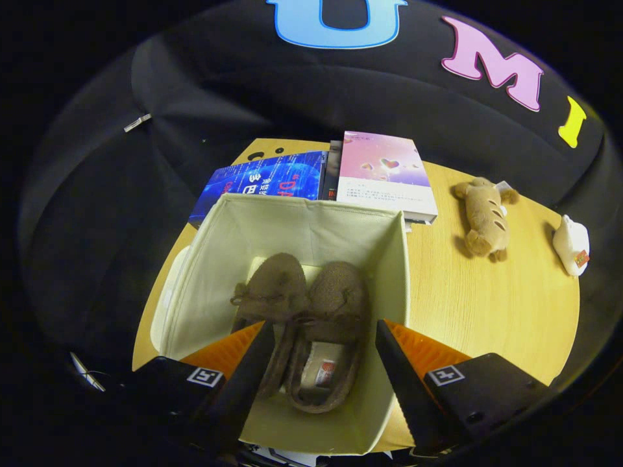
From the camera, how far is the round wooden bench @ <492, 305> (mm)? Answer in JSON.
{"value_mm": 266}
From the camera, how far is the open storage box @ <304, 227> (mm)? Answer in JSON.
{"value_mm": 245}
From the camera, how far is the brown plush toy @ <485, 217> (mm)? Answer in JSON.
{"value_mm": 312}
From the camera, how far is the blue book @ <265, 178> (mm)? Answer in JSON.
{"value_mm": 396}
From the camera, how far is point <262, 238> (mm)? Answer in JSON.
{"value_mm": 286}
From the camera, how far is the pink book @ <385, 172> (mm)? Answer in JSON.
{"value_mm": 332}
